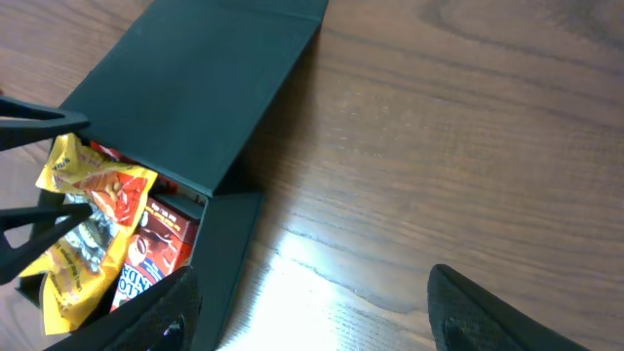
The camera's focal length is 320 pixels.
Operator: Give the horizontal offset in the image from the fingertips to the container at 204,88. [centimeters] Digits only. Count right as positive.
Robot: -9.2
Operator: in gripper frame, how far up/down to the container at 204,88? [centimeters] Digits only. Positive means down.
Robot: -2.5
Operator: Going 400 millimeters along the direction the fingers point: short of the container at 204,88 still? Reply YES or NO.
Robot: NO
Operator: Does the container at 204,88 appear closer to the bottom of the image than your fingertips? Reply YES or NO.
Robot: NO
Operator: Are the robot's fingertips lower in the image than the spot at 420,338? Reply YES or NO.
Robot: NO
